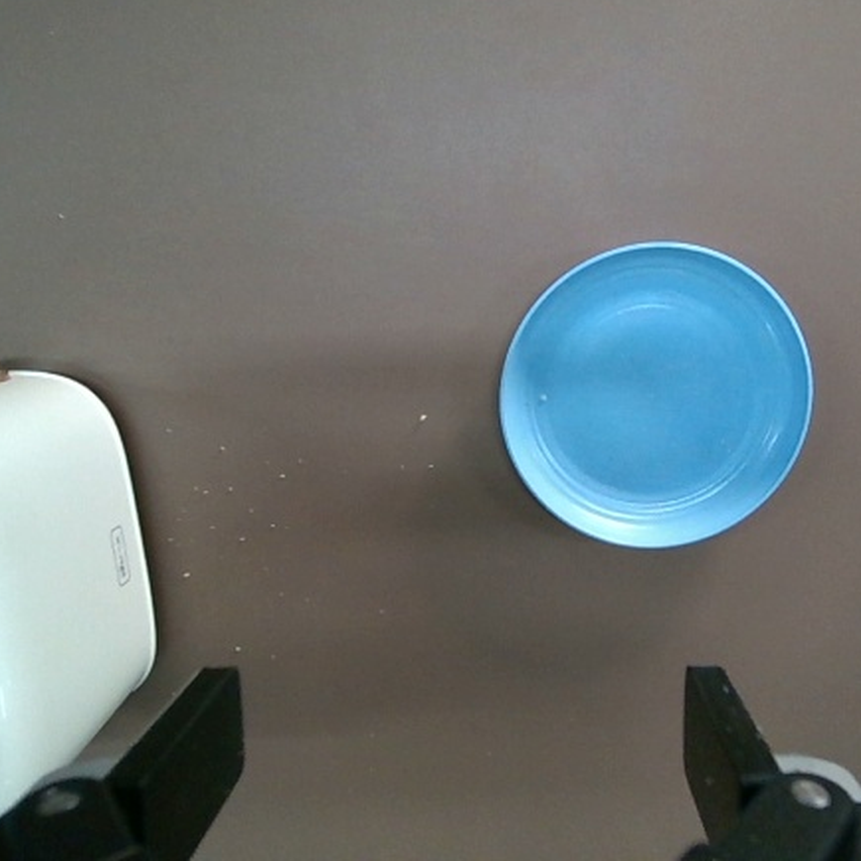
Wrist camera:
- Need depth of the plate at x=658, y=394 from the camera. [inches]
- 19.9 inches
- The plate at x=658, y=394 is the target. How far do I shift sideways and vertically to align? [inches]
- right: 4.1 inches, then up: 1.3 inches
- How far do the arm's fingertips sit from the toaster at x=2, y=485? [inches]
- 12.8 inches
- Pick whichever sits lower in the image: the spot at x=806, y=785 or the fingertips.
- the spot at x=806, y=785
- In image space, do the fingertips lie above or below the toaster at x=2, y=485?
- below
